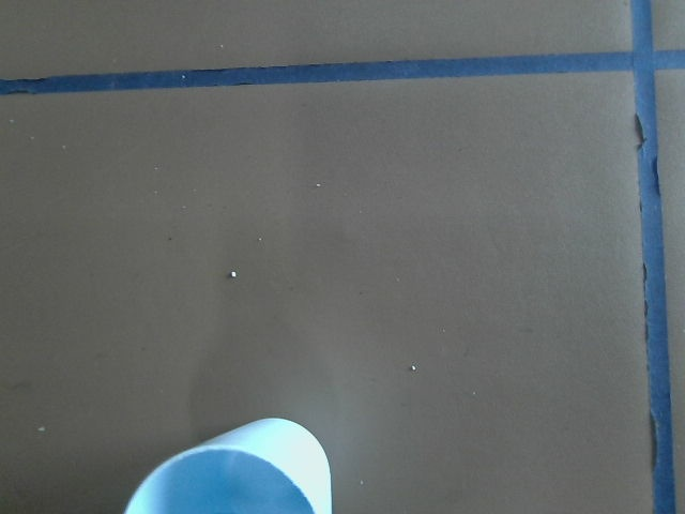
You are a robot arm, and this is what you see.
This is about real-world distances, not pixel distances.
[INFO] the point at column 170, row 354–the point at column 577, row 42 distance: 269 mm.
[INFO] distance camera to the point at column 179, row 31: 277 mm.
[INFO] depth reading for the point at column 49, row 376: 268 mm.
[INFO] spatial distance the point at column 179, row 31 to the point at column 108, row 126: 66 mm.
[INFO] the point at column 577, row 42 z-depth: 256 mm.
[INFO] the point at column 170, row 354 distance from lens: 263 mm.
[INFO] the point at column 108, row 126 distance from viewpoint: 276 mm.
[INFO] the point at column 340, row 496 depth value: 249 mm.
